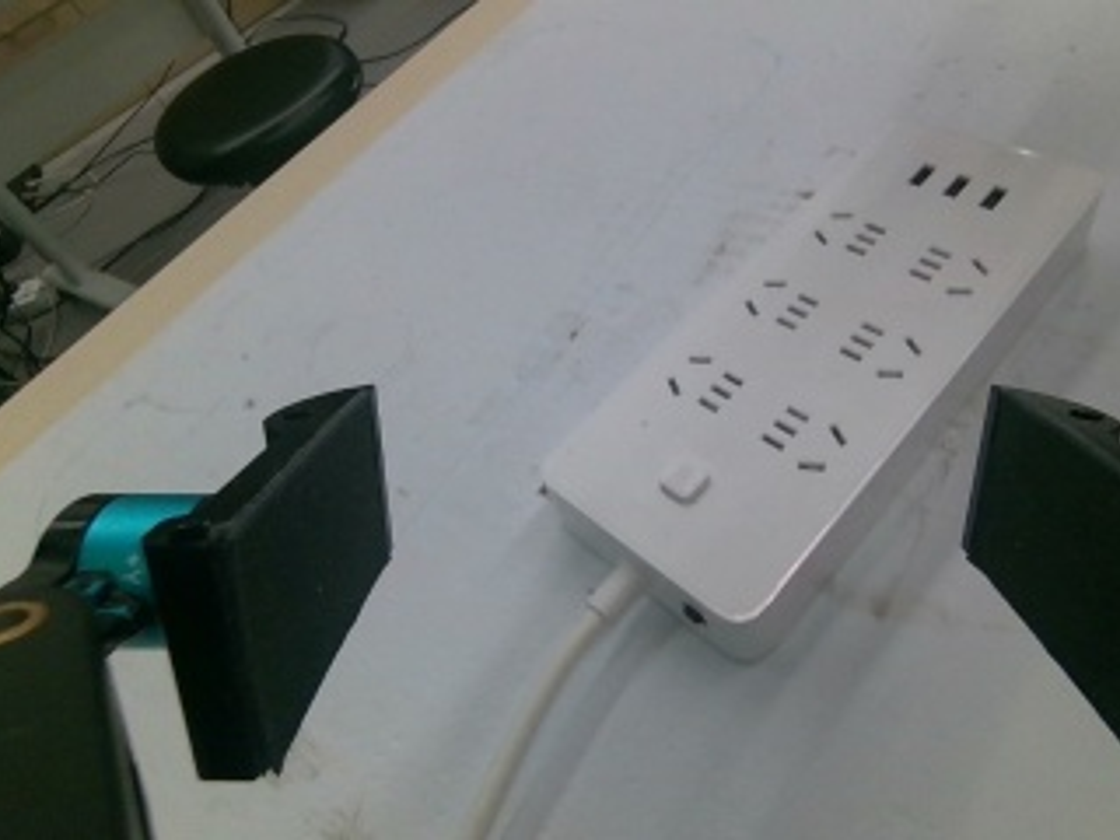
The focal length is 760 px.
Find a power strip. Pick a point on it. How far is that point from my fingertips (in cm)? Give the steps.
Where the fingertips would meet: at (674, 470), depth ≈ 11.4 cm
Power strip: at (726, 481), depth ≈ 22.9 cm
Ahead = object depth - fingertip depth = 22.9 - 11.4 = 11.5 cm
Right of the fingertips ≈ 2.6 cm
Down from the fingertips ≈ 1.1 cm
Straight-line distance = sqrt(ahead^2 + right^2 + down^2) = sqrt(11.5^2 + 2.6^2 + 1.1^2) = 11.8 cm
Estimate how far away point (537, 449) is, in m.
0.290
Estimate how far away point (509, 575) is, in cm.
26.0
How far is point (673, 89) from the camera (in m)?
0.417
